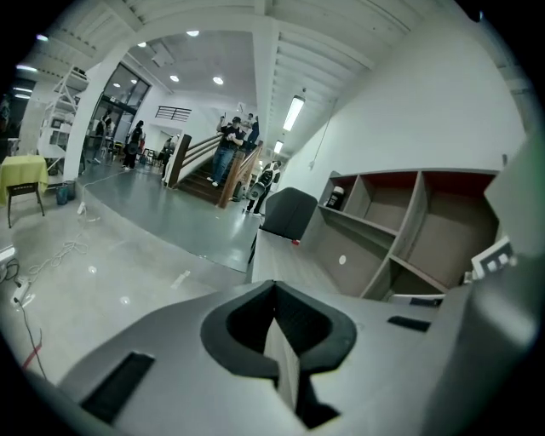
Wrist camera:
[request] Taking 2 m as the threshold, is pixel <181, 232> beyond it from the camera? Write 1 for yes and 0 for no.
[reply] 0
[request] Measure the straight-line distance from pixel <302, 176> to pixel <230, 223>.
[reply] about 1.47 m
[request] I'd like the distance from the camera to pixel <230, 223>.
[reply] about 2.11 m
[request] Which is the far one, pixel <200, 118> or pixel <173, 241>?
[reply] pixel <200, 118>
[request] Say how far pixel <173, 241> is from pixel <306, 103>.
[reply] about 3.00 m
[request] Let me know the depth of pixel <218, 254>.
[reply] about 1.19 m
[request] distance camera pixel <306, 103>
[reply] about 1.92 m
